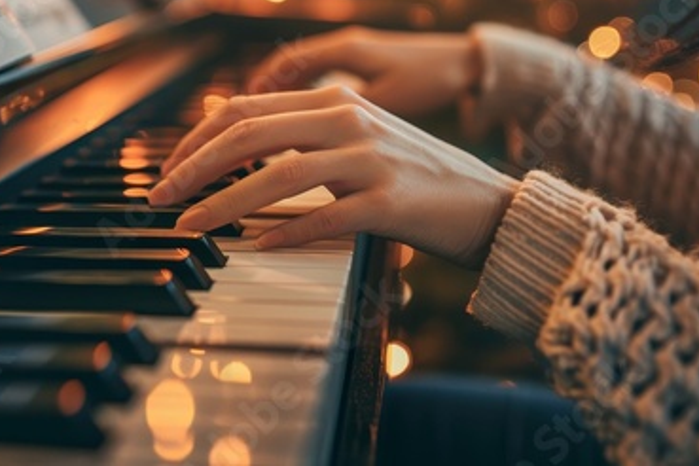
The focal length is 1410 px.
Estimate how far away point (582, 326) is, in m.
0.48
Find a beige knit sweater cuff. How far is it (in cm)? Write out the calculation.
Position in the image: (531, 256)
Edge pixels: (501, 330), (561, 180)
Size in pixels = sqrt((561 - 501)^2 + (330 - 180)^2) = 162 px
Physical size ≈ 5.9 cm
Depth = focal length * physical size / size in pixels = 1410 * 5.9 / 162 = 51.4 cm
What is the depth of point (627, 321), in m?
0.47
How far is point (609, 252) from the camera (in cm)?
49.5
